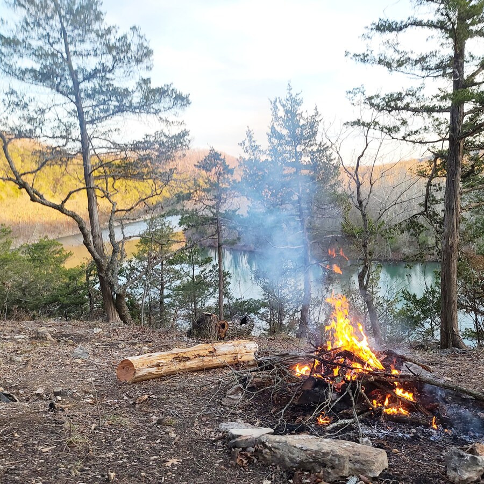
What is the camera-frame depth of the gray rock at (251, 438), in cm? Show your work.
Edge pixels: (227, 433), (273, 432)
Real size across the view ≈ 38.6 cm
Size in the image = √((273 − 227)² + (433 − 432)²) = 46 px
Focal length ≈ 400 px
Distance = focal length × real size ÷ size in the image = 400 × 38.6 ÷ 46 = 335.7 cm
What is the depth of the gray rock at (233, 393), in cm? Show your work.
Edge pixels: (240, 384), (223, 405)
Real size across the view ≈ 29.5 cm
Size in the image = √((240 − 223)² + (405 − 384)²) = 27 px
Distance = focal length × real size ÷ size in the image = 400 × 29.5 ÷ 27 = 437.0 cm
